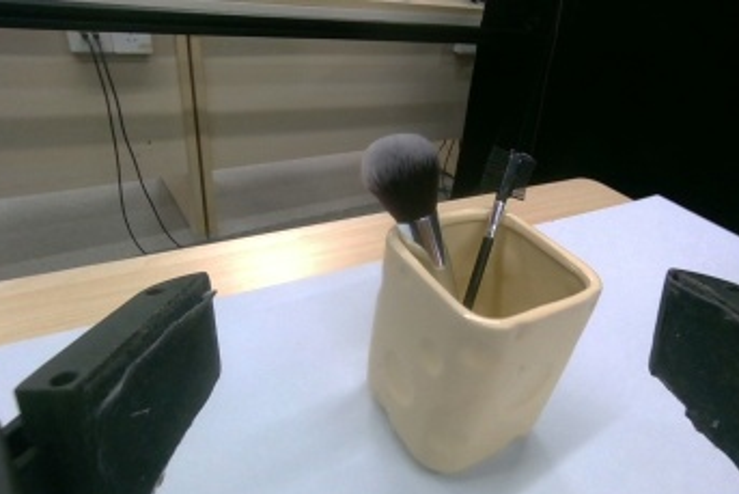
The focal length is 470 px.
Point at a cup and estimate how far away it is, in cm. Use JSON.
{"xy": [475, 337], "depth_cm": 18.0}
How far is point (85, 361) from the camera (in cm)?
6.0
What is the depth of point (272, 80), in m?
1.375
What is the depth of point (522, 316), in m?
0.183
